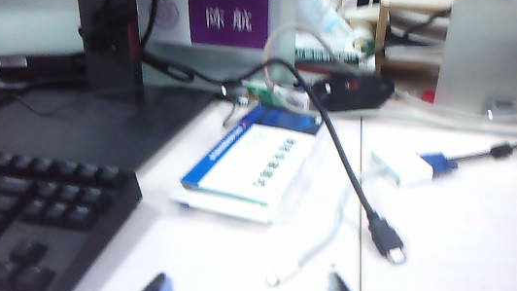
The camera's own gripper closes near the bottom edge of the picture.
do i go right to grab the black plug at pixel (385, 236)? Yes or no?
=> yes
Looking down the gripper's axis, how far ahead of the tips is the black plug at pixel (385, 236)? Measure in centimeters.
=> 20.8 cm
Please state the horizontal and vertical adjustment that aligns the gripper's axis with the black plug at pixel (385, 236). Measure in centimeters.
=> right: 8.6 cm, then down: 19.1 cm
